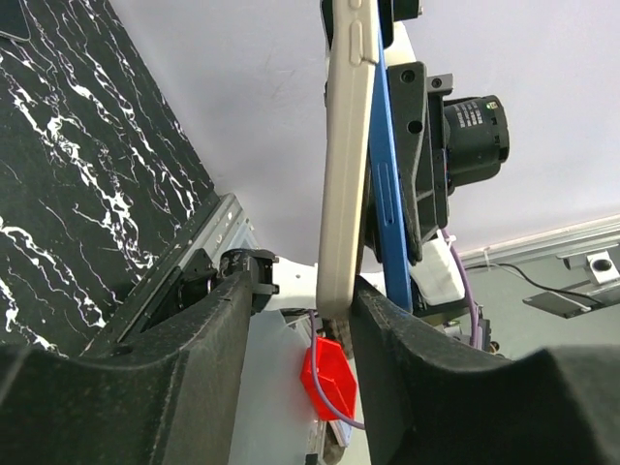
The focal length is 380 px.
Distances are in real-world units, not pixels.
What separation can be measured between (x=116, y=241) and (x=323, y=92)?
0.400 m

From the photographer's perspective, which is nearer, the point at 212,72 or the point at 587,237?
the point at 212,72

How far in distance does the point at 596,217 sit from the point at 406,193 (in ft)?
2.348

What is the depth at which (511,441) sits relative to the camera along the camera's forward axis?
0.134ft

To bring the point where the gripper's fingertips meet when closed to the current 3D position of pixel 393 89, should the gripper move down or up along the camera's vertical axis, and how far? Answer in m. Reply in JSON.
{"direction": "up", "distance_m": 0.101}

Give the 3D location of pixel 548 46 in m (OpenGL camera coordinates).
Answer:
(0.358, 0.276, -0.545)

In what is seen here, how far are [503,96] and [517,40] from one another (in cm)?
8.1

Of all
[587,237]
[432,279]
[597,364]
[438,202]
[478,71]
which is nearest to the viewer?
[597,364]

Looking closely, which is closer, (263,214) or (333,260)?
(333,260)

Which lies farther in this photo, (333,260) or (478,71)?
(478,71)

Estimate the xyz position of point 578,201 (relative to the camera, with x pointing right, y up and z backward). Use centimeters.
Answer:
(50.4, 6.3, -68.5)

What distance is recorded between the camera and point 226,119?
2.266 ft

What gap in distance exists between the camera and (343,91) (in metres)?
0.108

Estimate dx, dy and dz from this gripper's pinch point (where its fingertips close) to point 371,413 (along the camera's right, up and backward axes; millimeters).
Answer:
(20, -30, 47)

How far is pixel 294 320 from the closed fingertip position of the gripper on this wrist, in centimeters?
77.4

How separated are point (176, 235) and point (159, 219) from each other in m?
0.041

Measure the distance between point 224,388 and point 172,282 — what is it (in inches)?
18.50

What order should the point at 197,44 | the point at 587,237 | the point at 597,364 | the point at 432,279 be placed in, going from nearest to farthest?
the point at 597,364 → the point at 432,279 → the point at 197,44 → the point at 587,237

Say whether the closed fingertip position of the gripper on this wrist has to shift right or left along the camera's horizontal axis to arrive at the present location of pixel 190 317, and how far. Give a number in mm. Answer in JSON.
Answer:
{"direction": "left", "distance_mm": 27}

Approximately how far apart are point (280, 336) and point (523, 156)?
1.918 feet

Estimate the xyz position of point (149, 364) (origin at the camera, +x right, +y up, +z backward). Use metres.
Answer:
(-0.025, -0.021, -0.062)

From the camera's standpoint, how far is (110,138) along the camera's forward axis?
0.516 m

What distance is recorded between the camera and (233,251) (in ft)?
1.691

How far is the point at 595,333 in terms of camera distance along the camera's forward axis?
2.640 meters

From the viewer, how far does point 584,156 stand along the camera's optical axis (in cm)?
63.4

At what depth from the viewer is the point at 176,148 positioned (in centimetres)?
65.5

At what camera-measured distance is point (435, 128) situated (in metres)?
0.244
